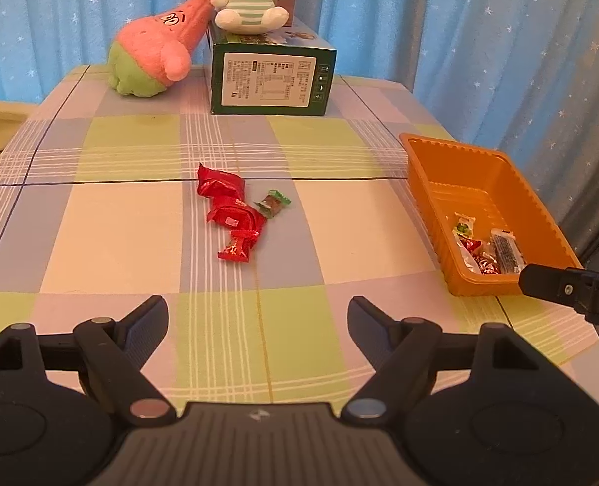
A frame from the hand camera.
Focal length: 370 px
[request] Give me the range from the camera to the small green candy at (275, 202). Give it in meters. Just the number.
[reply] 0.441
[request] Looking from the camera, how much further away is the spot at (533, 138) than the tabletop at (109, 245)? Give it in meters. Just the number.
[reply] 0.635
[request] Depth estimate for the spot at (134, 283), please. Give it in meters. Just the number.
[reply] 0.338
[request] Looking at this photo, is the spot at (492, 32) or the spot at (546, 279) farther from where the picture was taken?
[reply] spot at (492, 32)
